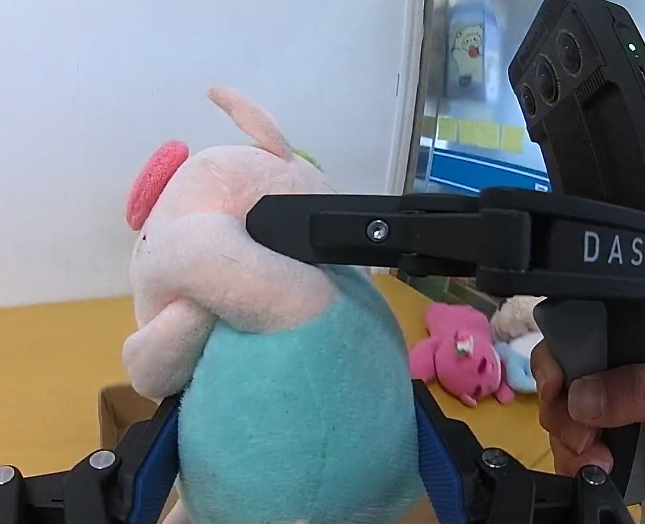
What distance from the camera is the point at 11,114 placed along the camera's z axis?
534 millimetres

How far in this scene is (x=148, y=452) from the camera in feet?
0.258

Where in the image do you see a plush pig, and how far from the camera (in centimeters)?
(295,409), 9.0 centimeters

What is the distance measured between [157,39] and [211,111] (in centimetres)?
22.7

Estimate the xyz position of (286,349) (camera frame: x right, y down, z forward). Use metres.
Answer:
(-0.009, 0.023, 0.094)

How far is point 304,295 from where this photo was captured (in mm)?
98

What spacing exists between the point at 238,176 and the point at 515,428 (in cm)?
66.5

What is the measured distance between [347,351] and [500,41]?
1.116 m

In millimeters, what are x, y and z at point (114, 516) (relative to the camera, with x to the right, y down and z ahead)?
(-45, 55, 56)

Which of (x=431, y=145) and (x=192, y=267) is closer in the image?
(x=192, y=267)

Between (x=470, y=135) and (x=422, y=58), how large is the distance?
0.295 metres

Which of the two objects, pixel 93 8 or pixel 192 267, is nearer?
pixel 192 267

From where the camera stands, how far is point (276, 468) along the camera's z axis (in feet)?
0.279

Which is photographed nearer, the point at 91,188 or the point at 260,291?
the point at 260,291

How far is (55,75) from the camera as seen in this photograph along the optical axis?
56.3 centimetres

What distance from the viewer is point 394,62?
3.235 feet

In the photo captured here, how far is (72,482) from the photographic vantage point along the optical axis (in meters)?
0.059

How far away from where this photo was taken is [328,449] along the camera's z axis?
88 mm

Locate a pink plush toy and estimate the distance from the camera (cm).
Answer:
(459,359), 61.2 cm
